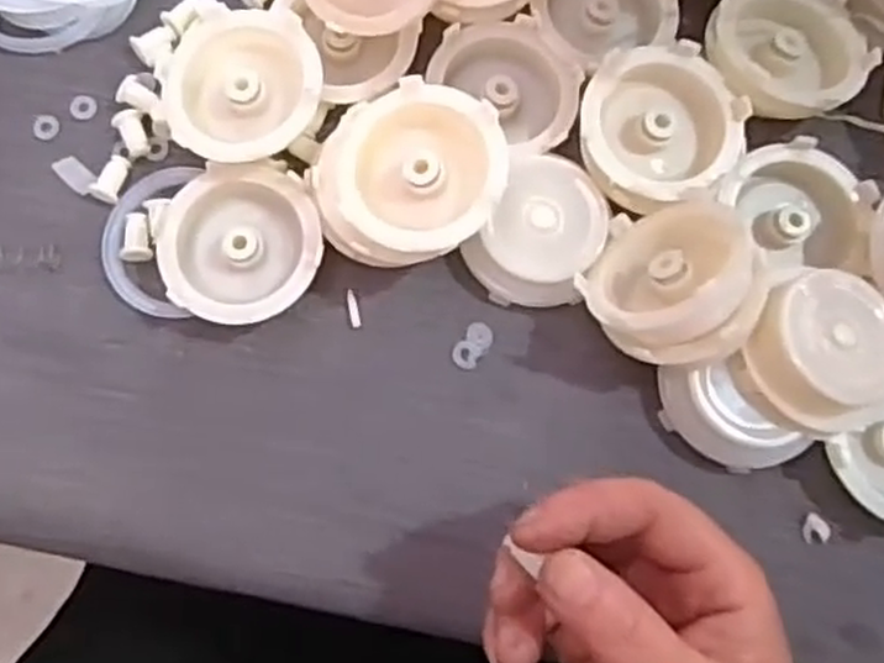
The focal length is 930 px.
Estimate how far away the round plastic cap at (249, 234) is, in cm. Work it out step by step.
Edges: (154, 242), (324, 242)
Physical size ≈ 5.8 cm
Size in the image = 324 - 154 = 170 px
Depth = focal length · physical size / size in the image = 930 · 5.8 / 170 = 31.7 cm
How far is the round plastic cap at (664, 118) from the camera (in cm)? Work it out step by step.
Edges: (648, 45), (648, 214)
Physical size ≈ 5.8 cm
Size in the image = 214 - 45 = 169 px
Depth = focal length · physical size / size in the image = 930 · 5.8 / 169 = 31.9 cm
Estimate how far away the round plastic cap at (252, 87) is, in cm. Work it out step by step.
Edges: (162, 86), (324, 86)
Physical size ≈ 5.6 cm
Size in the image = 324 - 162 = 162 px
Depth = focal length · physical size / size in the image = 930 · 5.6 / 162 = 32.1 cm
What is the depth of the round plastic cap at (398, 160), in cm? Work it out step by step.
Edges: (310, 172), (508, 172)
Physical size ≈ 6.4 cm
Size in the image = 508 - 310 = 198 px
Depth = focal length · physical size / size in the image = 930 · 6.4 / 198 = 30.1 cm
